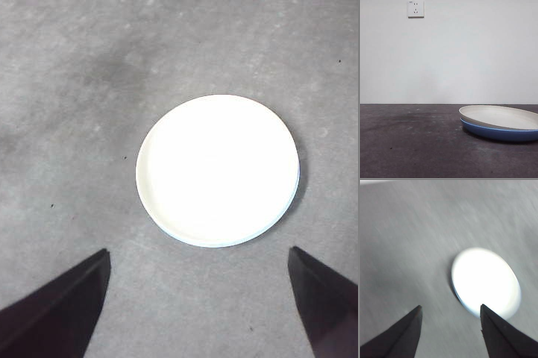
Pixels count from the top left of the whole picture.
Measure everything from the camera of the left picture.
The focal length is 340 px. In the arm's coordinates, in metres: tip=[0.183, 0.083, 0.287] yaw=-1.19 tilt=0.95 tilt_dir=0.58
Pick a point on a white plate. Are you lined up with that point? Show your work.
White plate: at (218, 170)
Spot straight below the gripper: (266, 341)
Offset right in the picture ≈ -0.040 m
Offset up in the picture ≈ 0.200 m
Picture right, in the arm's axes = (cos(yaw), sin(yaw)) = (cos(-1.19), sin(-1.19)) = (0.372, -0.928)
Picture up, in the arm's axes = (-sin(yaw), cos(yaw)) = (0.928, 0.372)
Move = offset right × picture right + offset up × picture up = -0.040 × (0.372, -0.928) + 0.200 × (0.928, 0.372) = (0.171, 0.112) m
Target = tip + move = (0.183, 0.083) + (0.171, 0.112) = (0.354, 0.195) m
Distance to move = √(0.171² + 0.112²) = 0.204 m
Lined up (within 0.02 m)? 0.204 ≥ 0.02, so no
